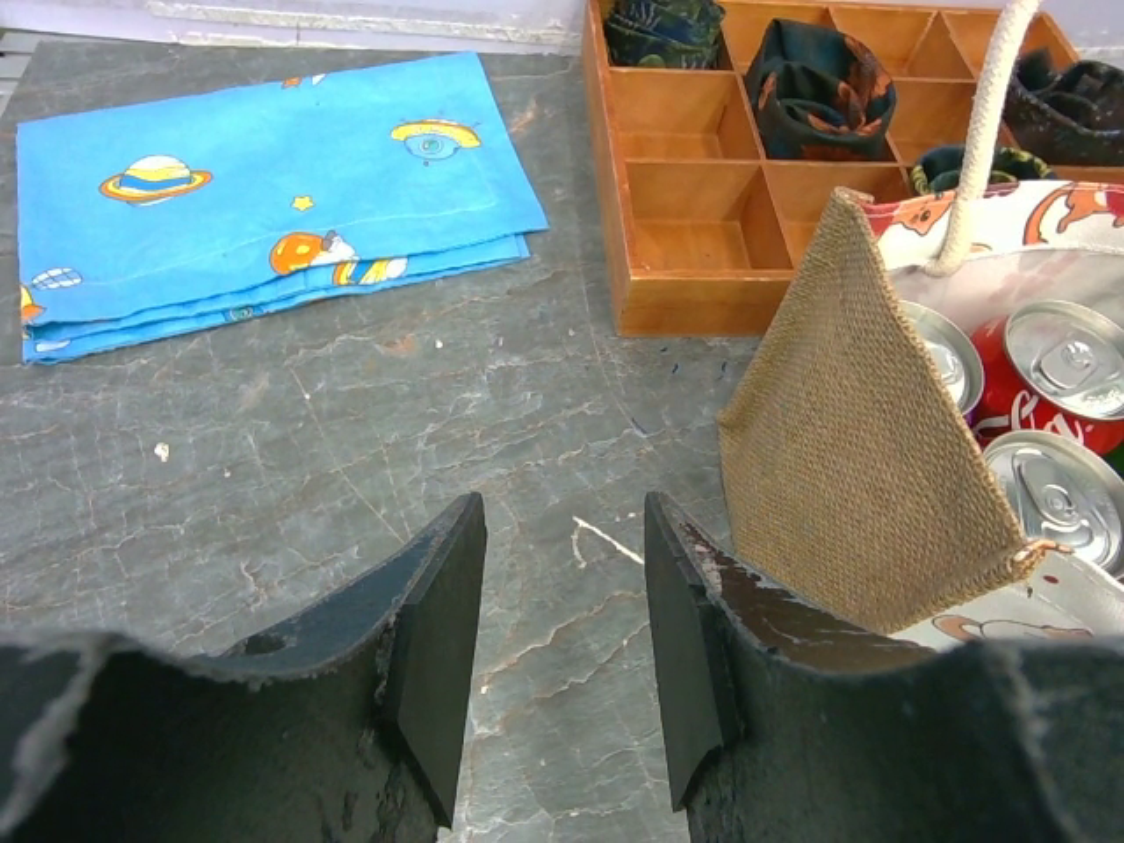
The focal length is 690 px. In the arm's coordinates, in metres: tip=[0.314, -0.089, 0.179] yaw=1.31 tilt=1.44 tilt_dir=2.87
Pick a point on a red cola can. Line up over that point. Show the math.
Red cola can: pixel (1051, 359)
Spot straight below the gripper: (534, 672)
Gap right in the picture ≈ 0.181 m
Gap up in the picture ≈ 0.085 m
Picture right, in the arm's axes = (cos(yaw), sin(yaw)) = (cos(1.31), sin(1.31)) = (0.258, 0.966)
Picture up, in the arm's axes = (-sin(yaw), cos(yaw)) = (-0.966, 0.258)
Move = gap right × picture right + gap up × picture up = 0.181 × (0.258, 0.966) + 0.085 × (-0.966, 0.258) = (-0.035, 0.197) m
Target = tip + move = (0.314, -0.089) + (-0.035, 0.197) = (0.279, 0.108) m
Length of the move = √((-0.035)² + 0.197²) = 0.200 m
Lined up already (within 0.02 m)? 0.200 ≥ 0.02, so no
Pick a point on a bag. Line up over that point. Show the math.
Bag: pixel (864, 499)
Spot straight below the gripper: (534, 672)
Gap right in the picture ≈ 0.106 m
Gap up in the picture ≈ 0.034 m
Picture right, in the arm's axes = (cos(yaw), sin(yaw)) = (cos(1.31), sin(1.31)) = (0.258, 0.966)
Picture up, in the arm's axes = (-sin(yaw), cos(yaw)) = (-0.966, 0.258)
Move = gap right × picture right + gap up × picture up = 0.106 × (0.258, 0.966) + 0.034 × (-0.966, 0.258) = (-0.005, 0.111) m
Target = tip + move = (0.314, -0.089) + (-0.005, 0.111) = (0.309, 0.022) m
Length of the move = √((-0.005)² + 0.111²) = 0.111 m
Lined up already (within 0.02 m)? 0.111 ≥ 0.02, so no
